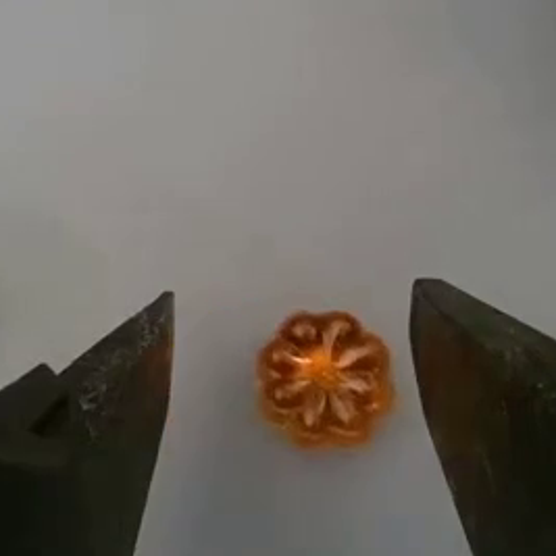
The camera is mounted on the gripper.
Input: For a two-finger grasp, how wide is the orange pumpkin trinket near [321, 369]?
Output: 22 mm
